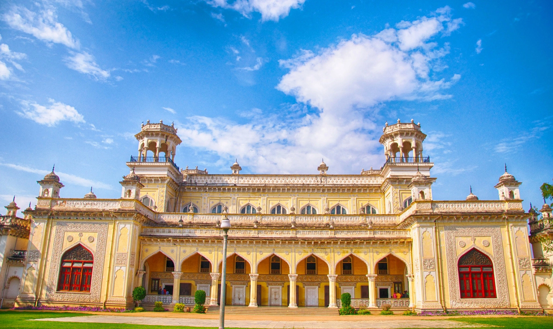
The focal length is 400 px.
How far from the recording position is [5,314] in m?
24.2

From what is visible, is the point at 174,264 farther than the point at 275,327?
Yes

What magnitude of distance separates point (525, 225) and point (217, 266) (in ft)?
73.9

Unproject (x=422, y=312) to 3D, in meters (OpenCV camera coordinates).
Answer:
(9.83, 9.98, 27.08)

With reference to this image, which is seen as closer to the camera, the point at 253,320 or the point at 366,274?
the point at 253,320

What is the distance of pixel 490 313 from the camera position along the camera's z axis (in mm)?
26844

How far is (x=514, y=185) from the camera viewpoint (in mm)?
29828

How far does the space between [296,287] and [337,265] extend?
372cm

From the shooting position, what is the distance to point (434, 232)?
94.2 ft

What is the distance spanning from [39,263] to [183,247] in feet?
33.7

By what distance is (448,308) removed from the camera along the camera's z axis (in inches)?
1070

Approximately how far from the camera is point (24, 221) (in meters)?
32.9

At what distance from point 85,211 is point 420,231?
24.6 meters

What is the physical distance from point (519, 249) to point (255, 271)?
61.7 feet

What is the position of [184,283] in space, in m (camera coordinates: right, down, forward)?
(-7.49, 9.64, 32.62)

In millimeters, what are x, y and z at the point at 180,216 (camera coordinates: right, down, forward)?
(-8103, 4397, 33812)

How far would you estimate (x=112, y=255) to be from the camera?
95.0ft

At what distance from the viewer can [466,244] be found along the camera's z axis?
93.8 feet

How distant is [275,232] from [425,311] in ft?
38.8

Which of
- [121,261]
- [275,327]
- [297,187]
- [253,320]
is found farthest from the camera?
[297,187]

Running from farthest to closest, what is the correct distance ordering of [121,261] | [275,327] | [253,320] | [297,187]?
[297,187] > [121,261] > [253,320] > [275,327]

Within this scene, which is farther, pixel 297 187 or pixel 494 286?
pixel 297 187

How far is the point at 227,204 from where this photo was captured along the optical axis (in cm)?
3847
